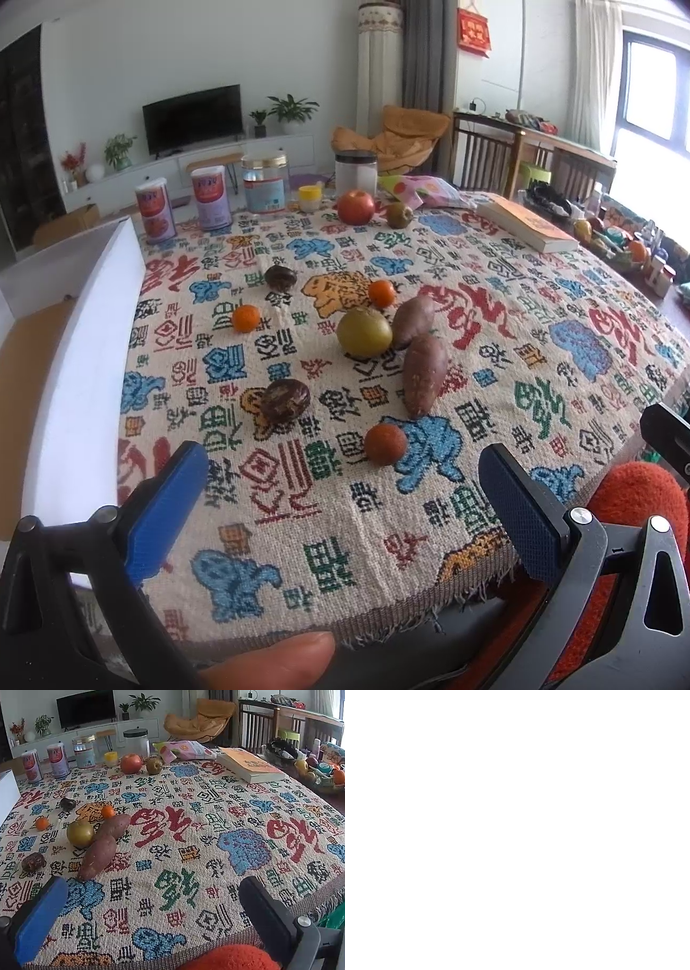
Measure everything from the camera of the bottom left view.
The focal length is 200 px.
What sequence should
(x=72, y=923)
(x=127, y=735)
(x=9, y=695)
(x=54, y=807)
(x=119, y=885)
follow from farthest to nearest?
(x=9, y=695) → (x=127, y=735) → (x=54, y=807) → (x=119, y=885) → (x=72, y=923)

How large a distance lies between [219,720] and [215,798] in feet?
6.598

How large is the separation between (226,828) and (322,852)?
8.00 inches

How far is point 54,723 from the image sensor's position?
240.7 cm

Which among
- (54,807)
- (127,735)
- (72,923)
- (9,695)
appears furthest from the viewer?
(9,695)

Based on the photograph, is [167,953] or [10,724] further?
[10,724]

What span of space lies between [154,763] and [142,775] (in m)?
0.054

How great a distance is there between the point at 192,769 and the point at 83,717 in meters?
2.739

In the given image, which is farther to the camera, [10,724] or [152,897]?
[10,724]

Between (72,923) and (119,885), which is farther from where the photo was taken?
(119,885)

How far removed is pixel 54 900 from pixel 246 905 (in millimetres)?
107

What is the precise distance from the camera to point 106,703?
2451 mm

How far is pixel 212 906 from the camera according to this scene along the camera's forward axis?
0.819 ft

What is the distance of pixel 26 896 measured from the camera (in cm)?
24.6

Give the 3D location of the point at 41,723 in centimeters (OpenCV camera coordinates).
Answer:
(-195.4, -160.3, 229.2)

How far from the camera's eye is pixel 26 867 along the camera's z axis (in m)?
0.272

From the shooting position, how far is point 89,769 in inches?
25.24

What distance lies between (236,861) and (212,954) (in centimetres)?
16.2

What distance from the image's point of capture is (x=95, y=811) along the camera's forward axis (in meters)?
0.438

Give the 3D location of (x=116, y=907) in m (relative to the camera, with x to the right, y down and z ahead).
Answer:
(-0.072, 0.105, 0.249)

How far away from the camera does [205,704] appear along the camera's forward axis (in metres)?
2.259

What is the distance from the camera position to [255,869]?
29.6 centimetres

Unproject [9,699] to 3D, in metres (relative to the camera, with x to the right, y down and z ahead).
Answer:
(-2.457, -2.016, 1.849)
